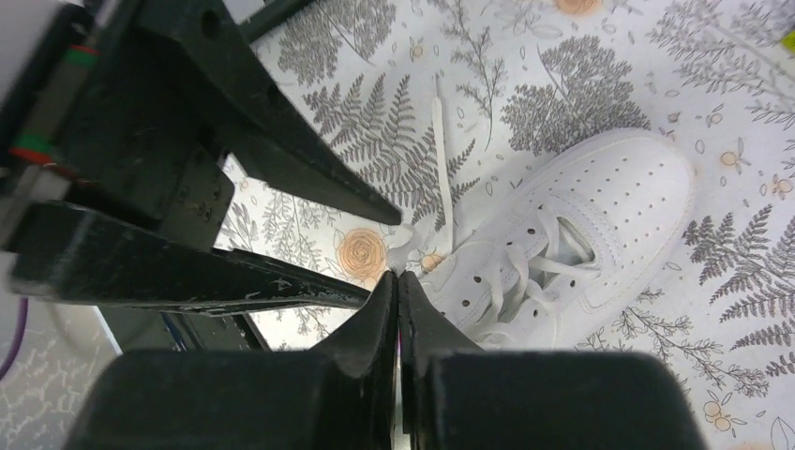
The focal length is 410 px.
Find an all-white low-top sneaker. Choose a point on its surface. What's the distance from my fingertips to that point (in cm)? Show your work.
Where the fingertips would meet: at (399, 279), depth ≈ 14.9 cm
All-white low-top sneaker: at (570, 250), depth ≈ 21.1 cm
Ahead = object depth - fingertip depth = 21.1 - 14.9 = 6.2 cm
Right of the fingertips ≈ 8.9 cm
Down from the fingertips ≈ -0.7 cm
Straight-line distance = √(ahead² + right² + down²) = √(6.2² + 8.9² + (-0.7)²) = 10.9 cm
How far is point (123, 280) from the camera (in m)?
0.101
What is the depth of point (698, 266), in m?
0.256
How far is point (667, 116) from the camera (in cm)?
26.1
